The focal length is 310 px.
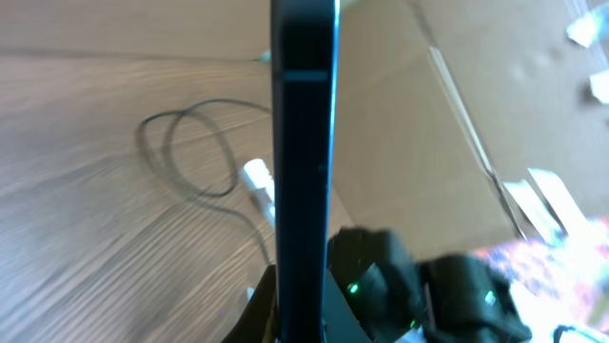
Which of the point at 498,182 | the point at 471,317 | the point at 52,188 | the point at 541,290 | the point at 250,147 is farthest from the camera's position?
the point at 541,290

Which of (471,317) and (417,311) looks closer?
(471,317)

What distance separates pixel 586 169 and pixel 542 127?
15.1 cm

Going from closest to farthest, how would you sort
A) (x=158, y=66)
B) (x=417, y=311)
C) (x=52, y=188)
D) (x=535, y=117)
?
(x=417, y=311), (x=52, y=188), (x=158, y=66), (x=535, y=117)

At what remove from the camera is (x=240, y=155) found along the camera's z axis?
0.670m

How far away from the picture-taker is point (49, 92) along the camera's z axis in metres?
0.390

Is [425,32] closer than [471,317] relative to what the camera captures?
No

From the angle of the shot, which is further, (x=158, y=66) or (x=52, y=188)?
(x=158, y=66)

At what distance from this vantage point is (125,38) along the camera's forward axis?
475 mm

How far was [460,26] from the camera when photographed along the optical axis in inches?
30.89

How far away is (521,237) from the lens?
0.877 m

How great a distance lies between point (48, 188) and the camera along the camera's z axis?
0.346 m

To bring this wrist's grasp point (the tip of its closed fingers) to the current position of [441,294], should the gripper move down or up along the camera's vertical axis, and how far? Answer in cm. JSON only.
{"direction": "down", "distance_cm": 7.6}

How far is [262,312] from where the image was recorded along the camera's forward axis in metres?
0.065

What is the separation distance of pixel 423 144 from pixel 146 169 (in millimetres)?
728

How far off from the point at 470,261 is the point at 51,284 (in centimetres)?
42.0

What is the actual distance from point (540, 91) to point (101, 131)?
3.104 ft

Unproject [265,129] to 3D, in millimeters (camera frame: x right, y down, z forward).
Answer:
(-105, -111, 802)

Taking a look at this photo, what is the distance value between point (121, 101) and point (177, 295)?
30.2 centimetres

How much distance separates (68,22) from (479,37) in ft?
2.788

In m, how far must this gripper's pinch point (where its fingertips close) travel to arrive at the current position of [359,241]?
0.184

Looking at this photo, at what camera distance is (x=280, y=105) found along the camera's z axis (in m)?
0.050

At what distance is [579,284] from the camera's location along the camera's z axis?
0.880 meters

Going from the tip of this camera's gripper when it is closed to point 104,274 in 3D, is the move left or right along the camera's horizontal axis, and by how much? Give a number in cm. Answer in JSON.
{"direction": "left", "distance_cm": 23.4}

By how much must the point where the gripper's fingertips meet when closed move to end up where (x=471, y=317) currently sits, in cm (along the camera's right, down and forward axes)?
(13.6, 8.5, 15.4)

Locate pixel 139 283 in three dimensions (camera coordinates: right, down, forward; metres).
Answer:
(-0.209, 0.140, 0.387)

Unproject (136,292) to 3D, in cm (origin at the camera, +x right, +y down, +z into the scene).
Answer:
(-20.9, 14.9, 37.9)
